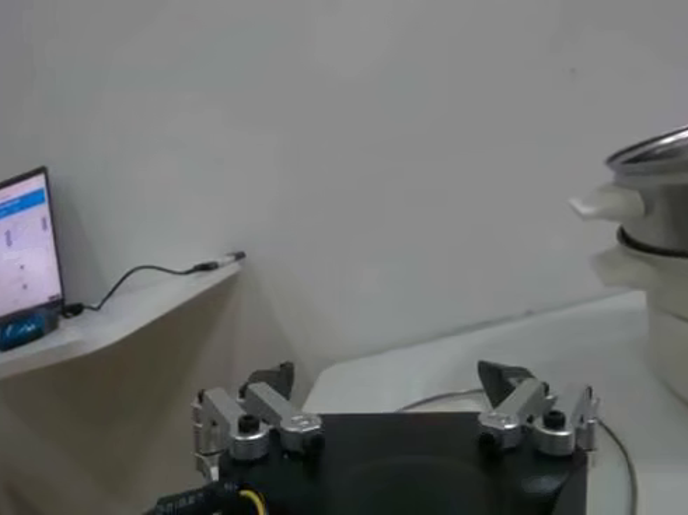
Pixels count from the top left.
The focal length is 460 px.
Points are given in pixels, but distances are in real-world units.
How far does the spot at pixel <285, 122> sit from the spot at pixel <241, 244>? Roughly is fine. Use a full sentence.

The segment joining the spot at pixel <241, 244> and the spot at pixel <285, 122> has a length of 0.21 m.

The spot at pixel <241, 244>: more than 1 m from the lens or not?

no

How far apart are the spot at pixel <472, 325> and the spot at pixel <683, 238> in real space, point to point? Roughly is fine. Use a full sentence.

Measured in 3D, the distance from the spot at pixel <472, 325> to the spot at pixel <683, 238> is 0.42 m.

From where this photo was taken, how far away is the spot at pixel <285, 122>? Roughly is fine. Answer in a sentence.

The distance from the camera to the spot at pixel <285, 122> comes out to 0.71 m.

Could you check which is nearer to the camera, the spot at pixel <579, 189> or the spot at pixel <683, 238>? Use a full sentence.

Comparing how far the spot at pixel <579, 189> and the spot at pixel <683, 238> are from the camera, the nearer is the spot at pixel <683, 238>.

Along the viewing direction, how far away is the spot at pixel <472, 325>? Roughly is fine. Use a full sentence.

The photo places the spot at pixel <472, 325> at a depth of 0.72 m.

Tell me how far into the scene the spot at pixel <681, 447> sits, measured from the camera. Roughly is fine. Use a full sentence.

From where the picture was taken, the spot at pixel <681, 447> is about 0.34 m away.

